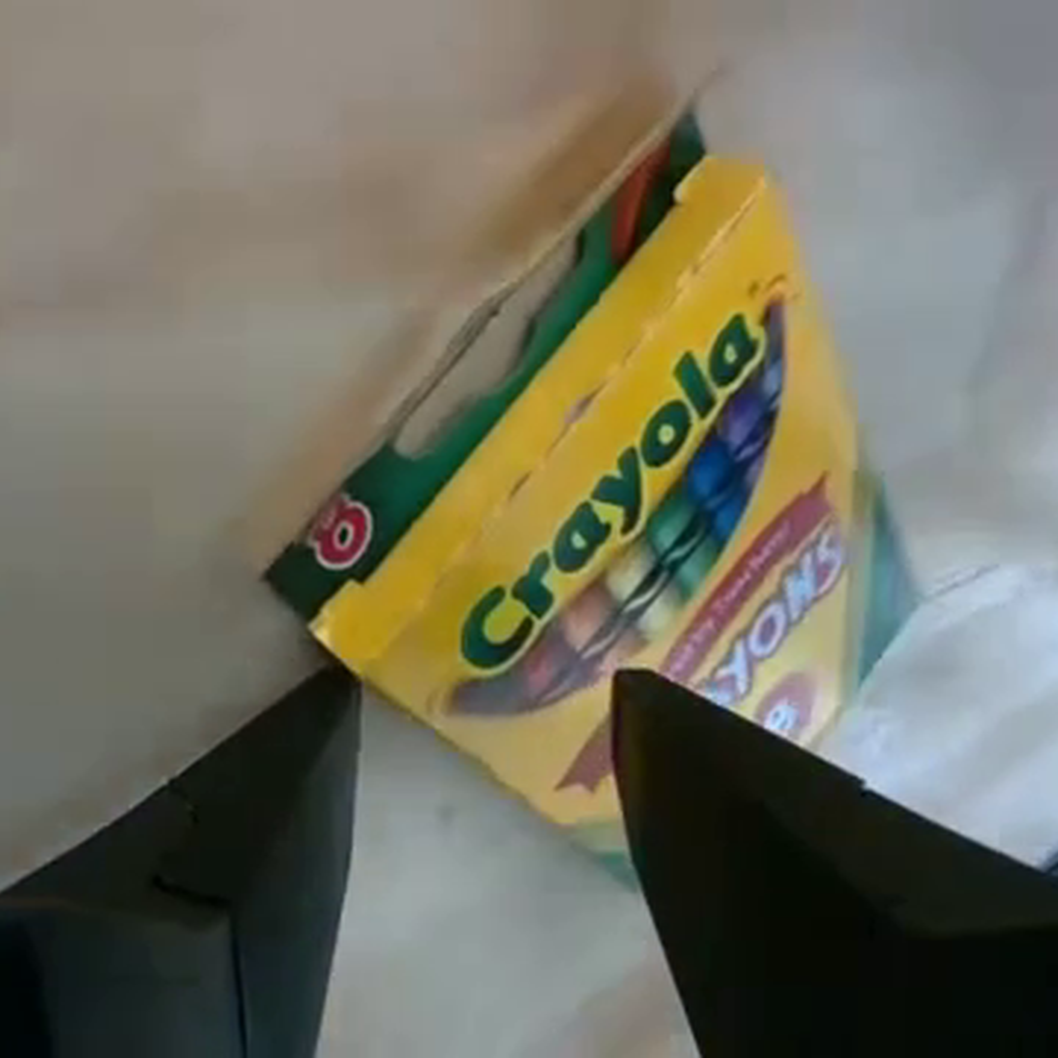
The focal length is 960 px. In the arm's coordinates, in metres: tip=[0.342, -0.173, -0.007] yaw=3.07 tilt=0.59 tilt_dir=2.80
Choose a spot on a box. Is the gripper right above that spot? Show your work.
Box: pixel (551, 794)
Spot straight below the gripper: (484, 703)
Offset right in the image: about 0.010 m
Offset up in the image: about -0.017 m
Image right, in the arm's axes = (cos(yaw), sin(yaw)) = (cos(3.07), sin(3.07)) = (-0.997, 0.072)
Image up, in the arm's axes = (-sin(yaw), cos(yaw)) = (-0.072, -0.997)
Move = offset right * image right + offset up * image up = 0.010 * (-0.997, 0.072) + (-0.017) * (-0.072, -0.997) = (-0.009, 0.018) m
Target = tip + move = (0.342, -0.173) + (-0.009, 0.018) = (0.333, -0.155) m
Length of the move = sqrt((-0.009)^2 + 0.018^2) = 0.02012 m
Lined up (within 0.02 m)? 0.02012 >= 0.02, so no
